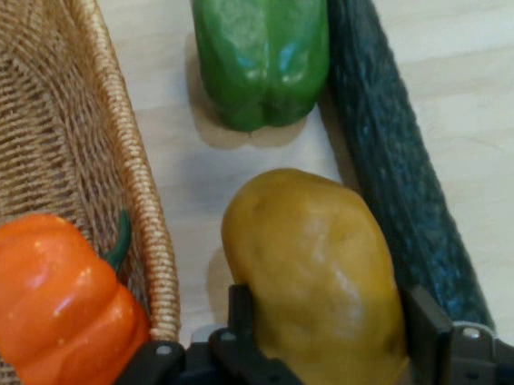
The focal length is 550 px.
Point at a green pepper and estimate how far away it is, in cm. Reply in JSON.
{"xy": [261, 57], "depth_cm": 26.3}
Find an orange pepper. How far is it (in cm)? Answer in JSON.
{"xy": [52, 305], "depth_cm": 20.1}
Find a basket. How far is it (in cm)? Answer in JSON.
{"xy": [146, 208], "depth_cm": 22.0}
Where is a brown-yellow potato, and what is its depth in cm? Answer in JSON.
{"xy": [314, 278], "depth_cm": 16.7}
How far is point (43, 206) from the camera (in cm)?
29.6
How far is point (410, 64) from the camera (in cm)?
31.4
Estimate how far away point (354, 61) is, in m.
0.282
